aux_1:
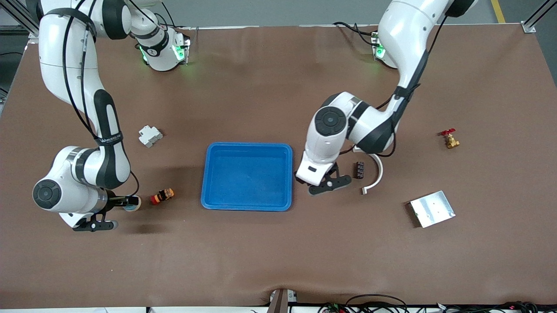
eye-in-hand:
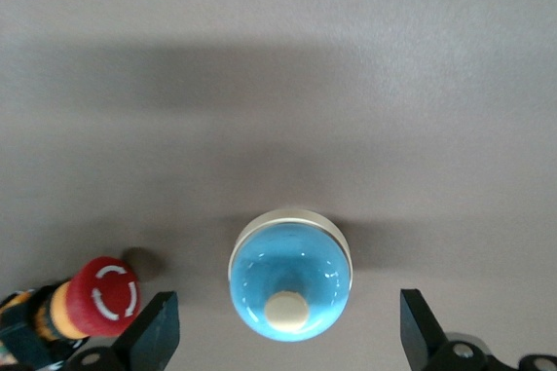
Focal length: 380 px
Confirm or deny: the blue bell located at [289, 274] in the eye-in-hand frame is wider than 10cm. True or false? false
